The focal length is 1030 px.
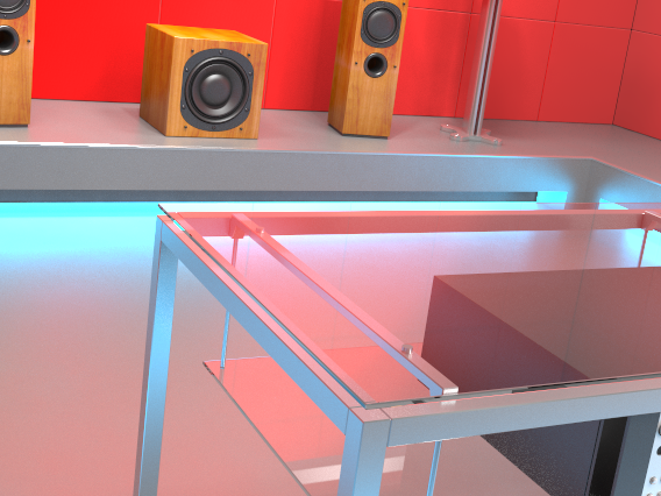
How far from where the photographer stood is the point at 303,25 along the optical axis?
4472mm

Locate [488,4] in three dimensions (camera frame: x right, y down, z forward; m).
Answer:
(0.66, -1.02, 4.29)

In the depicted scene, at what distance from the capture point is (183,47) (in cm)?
364

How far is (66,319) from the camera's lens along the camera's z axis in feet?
8.70

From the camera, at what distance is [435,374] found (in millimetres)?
865

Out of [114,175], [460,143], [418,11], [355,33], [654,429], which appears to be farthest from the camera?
[418,11]

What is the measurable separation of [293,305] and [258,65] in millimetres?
2908

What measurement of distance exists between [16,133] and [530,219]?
247cm

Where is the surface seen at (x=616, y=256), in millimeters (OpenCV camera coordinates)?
(358, 11, 1286)

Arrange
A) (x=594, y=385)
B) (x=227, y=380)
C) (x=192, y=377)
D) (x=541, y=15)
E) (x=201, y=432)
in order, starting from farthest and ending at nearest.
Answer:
(x=541, y=15) > (x=192, y=377) > (x=201, y=432) > (x=227, y=380) > (x=594, y=385)

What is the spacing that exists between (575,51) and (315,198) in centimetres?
185

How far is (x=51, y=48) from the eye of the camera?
404 centimetres

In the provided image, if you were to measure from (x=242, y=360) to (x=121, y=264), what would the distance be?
181 cm

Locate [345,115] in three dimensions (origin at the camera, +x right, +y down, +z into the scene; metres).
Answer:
(0.06, -0.53, 4.13)

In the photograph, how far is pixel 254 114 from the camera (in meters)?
3.84

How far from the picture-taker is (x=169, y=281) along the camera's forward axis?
127 centimetres

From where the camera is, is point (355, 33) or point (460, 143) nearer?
point (355, 33)

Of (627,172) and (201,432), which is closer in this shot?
(201,432)

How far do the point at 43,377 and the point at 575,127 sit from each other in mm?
3521

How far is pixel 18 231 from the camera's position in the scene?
3.28 m

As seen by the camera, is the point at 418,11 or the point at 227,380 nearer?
the point at 227,380

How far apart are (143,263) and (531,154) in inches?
74.0

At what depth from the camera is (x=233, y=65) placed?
3.75m
